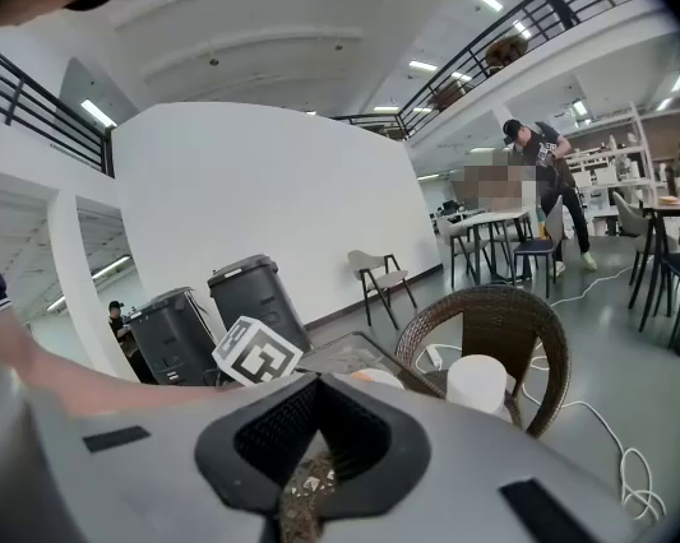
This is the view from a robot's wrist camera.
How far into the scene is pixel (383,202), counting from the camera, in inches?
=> Approximately 96.7 in.
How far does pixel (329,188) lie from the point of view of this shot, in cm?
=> About 218.0 cm.
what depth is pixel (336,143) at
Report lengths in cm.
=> Its depth is about 217.4 cm.
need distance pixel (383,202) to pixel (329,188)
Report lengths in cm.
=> Best guess: 74.3 cm.
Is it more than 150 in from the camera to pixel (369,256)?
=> no
